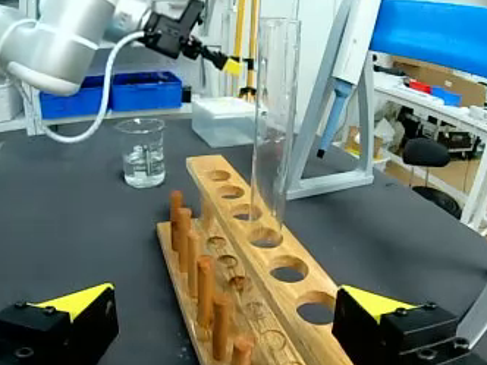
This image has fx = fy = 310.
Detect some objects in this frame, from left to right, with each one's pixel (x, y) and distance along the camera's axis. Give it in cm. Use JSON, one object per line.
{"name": "blue plastic bin", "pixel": [87, 100], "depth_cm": 156.3}
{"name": "glass beaker", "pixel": [141, 139], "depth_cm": 38.5}
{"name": "blue plastic bin", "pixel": [159, 90], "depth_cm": 168.4}
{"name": "black stool", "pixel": [427, 153], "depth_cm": 130.9}

